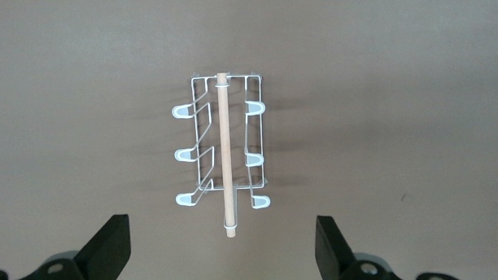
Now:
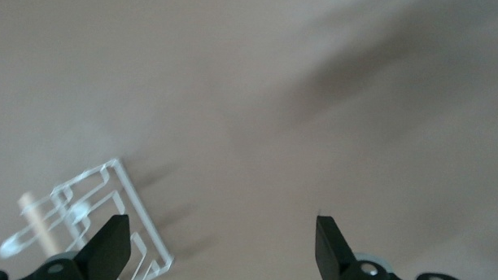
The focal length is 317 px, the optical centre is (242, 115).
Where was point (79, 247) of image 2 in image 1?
[192, 137]
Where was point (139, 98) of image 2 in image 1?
[305, 29]
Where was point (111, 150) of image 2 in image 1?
[259, 64]
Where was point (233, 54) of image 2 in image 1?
[404, 26]
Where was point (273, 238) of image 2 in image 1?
[356, 199]
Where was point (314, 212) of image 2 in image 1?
[400, 194]
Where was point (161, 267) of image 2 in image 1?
[254, 183]
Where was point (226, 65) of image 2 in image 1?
[393, 34]
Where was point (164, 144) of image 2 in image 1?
[307, 80]
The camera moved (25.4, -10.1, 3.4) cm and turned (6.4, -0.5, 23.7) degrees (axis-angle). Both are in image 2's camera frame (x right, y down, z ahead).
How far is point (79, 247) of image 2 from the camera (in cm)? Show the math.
Same point in image 1: (192, 137)
Lens distortion: small
With the camera's turn undone = (192, 137) rotated by (-6.4, 0.5, -23.7) degrees = (214, 190)
Disparity in x = 214 − 79 = 135 px
Pixels from centre = 214 − 242 = -28 px
Depth = (focal length × move right − pixels from centre × move ahead) / disparity = (317 × 25.4 − (-28) × 3.4) / 135 = (8051.8 − (-95.2)) / 135 = 8147 / 135 = 60.3 cm
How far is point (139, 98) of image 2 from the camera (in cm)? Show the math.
Same point in image 1: (305, 29)
Lens distortion: small
With the camera's turn undone = (305, 29) rotated by (-6.4, 0.5, -23.7) degrees = (274, 47)
Disparity in x = 274 − 139 = 135 px
Pixels from centre = 274 − 242 = 32 px
Depth = (focal length × move right − pixels from centre × move ahead) / disparity = (317 × 25.4 − 32 × 3.4) / 135 = (8051.8 − 108.8) / 135 = 7943 / 135 = 58.8 cm
